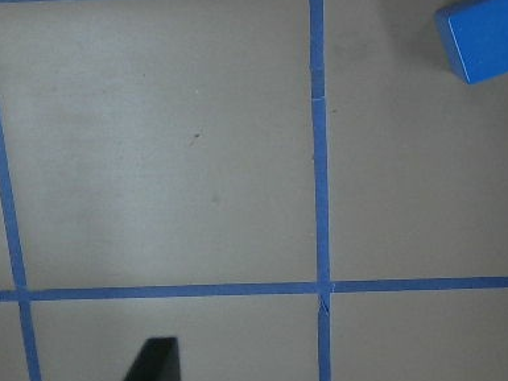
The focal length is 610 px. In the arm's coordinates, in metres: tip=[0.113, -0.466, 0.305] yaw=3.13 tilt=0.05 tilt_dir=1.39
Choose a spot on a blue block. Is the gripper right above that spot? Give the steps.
Blue block: at (486, 30)
Where the gripper would land: (336, 135)
Offset right in the picture ≈ 0.097 m
Offset up in the picture ≈ 0.078 m
Picture right, in the arm's axes = (cos(yaw), sin(yaw)) = (cos(3.13), sin(3.13)) = (-1.000, 0.012)
Picture up, in the arm's axes = (-sin(yaw), cos(yaw)) = (-0.012, -1.000)
Move = offset right * picture right + offset up * picture up = 0.097 * (-1.000, 0.012) + 0.078 * (-0.012, -1.000) = (-0.098, -0.077) m
Goal = tip + move = (0.113, -0.466) + (-0.098, -0.077) = (0.015, -0.543) m
Length of the move = sqrt((-0.098)^2 + (-0.077)^2) = 0.125 m
Lined up (within 0.02 m)? 0.125 >= 0.02, so no
